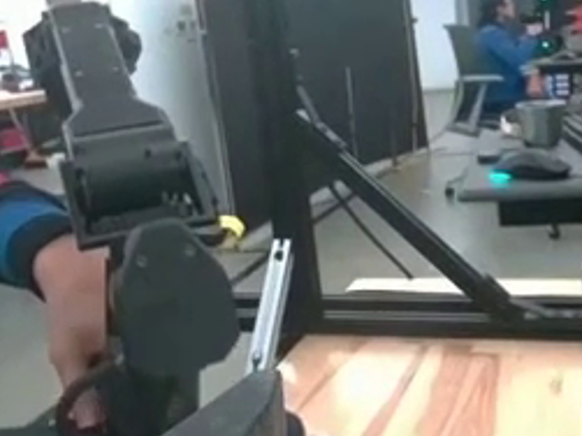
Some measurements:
Checking the spot at (506, 144) against the spot at (562, 70), the farther from the camera turns out to be the spot at (562, 70).
Going straight from the spot at (86, 168) to the spot at (450, 362) covers 0.4 metres.
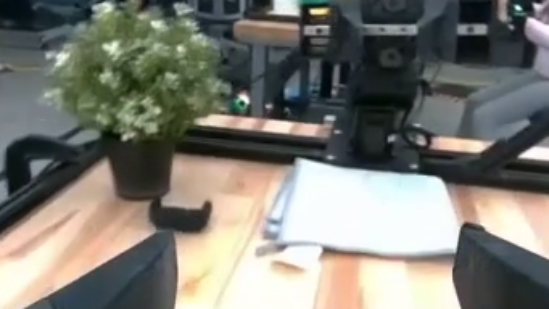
Checking the spot at (52, 153) against the spot at (5, 39), the farther from the camera turns out to be the spot at (5, 39).
Going straight from the spot at (102, 193) to the spot at (277, 12) covers 1.8 metres.
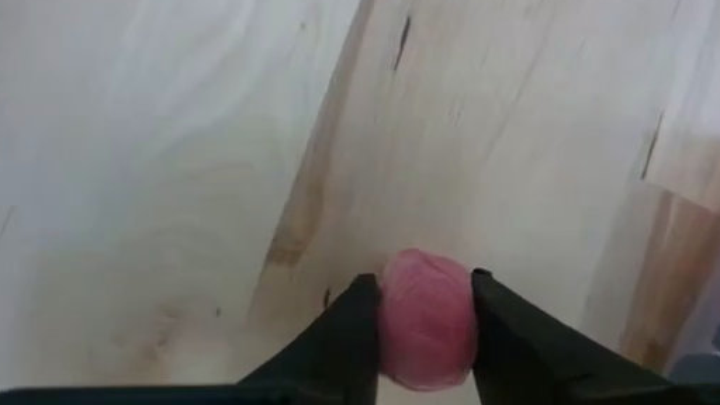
Going straight from the spot at (393, 397) to the spot at (667, 260) covers 0.1 metres.
